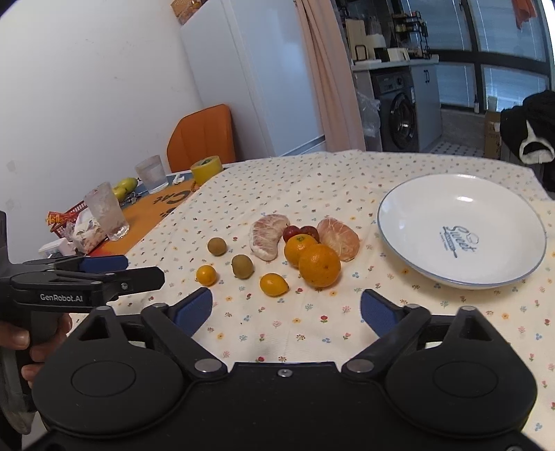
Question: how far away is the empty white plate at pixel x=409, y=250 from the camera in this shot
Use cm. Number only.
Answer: 25.6

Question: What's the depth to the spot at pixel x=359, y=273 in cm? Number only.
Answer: 26.3

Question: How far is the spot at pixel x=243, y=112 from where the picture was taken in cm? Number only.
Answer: 107.5

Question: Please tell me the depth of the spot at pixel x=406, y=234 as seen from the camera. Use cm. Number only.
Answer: 27.5

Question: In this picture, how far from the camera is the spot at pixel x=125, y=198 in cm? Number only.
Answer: 75.0

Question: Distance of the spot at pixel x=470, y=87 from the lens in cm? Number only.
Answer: 177.1

